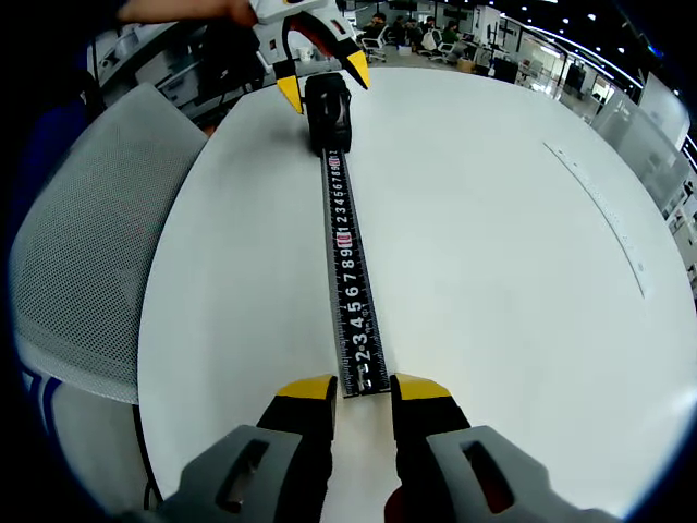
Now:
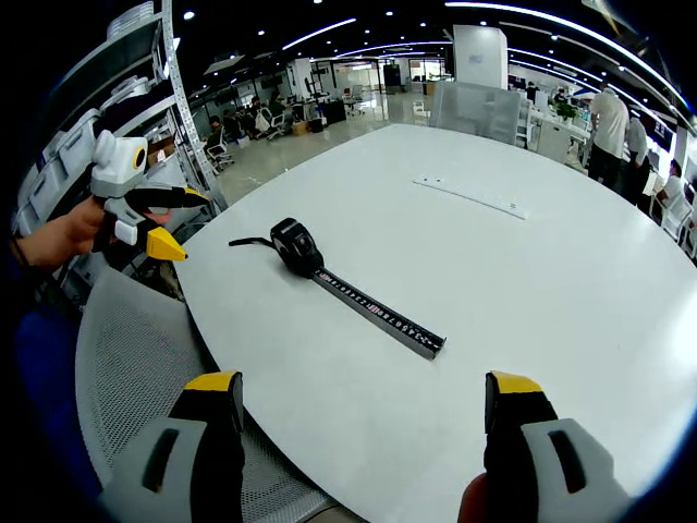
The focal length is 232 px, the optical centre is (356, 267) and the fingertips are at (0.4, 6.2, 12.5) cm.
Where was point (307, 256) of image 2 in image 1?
[331, 124]
